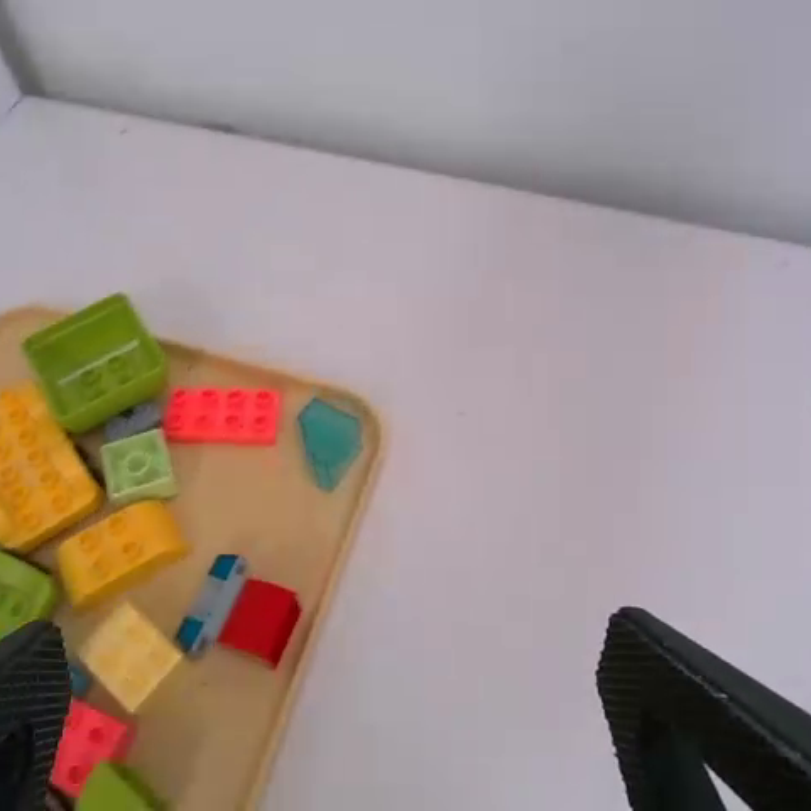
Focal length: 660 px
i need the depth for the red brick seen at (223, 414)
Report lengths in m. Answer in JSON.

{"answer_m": 0.373}

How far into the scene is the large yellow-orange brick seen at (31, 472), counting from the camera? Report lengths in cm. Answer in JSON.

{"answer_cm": 34.9}

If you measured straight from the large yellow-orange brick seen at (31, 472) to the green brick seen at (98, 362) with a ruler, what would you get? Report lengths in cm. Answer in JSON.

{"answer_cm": 7.5}

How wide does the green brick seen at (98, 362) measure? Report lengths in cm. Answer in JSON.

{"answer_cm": 6.9}

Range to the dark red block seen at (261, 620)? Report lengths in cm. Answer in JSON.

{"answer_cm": 29.7}

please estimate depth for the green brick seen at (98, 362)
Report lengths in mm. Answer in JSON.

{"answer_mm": 386}

